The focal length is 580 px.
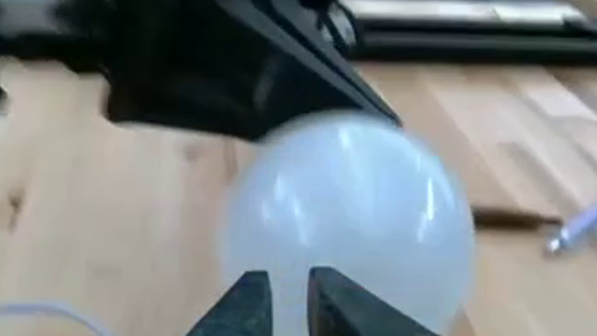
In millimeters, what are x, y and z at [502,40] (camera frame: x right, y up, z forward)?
(192, 120, 586)

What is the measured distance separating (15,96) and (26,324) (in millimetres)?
233

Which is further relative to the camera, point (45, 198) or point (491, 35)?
point (491, 35)

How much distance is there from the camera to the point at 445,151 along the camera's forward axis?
1.409 feet

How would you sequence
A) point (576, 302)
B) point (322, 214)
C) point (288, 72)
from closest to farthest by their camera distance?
point (322, 214)
point (288, 72)
point (576, 302)

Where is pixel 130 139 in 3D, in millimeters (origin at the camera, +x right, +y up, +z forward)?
(-117, 20, 396)

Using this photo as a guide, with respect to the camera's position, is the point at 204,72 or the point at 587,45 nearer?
the point at 204,72

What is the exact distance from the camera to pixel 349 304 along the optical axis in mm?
88

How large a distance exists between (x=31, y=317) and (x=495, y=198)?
0.28m

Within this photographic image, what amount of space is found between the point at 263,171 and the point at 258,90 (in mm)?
35

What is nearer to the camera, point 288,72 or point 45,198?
point 288,72

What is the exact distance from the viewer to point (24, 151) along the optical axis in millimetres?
368

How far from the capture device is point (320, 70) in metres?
0.16

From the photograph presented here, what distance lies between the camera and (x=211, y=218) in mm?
335

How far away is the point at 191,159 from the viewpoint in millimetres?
383

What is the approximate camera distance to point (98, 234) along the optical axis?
31.1 centimetres

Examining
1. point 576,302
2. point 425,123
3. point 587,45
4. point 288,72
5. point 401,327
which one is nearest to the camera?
point 401,327

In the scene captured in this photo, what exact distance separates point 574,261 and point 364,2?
401 millimetres

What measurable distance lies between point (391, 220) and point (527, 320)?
0.20 meters

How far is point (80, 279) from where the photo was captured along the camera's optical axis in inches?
11.06

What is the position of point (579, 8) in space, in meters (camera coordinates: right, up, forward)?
(0.354, 0.202, 0.793)

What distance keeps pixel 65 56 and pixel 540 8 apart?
2.111 ft

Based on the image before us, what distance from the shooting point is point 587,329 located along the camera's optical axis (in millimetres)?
299
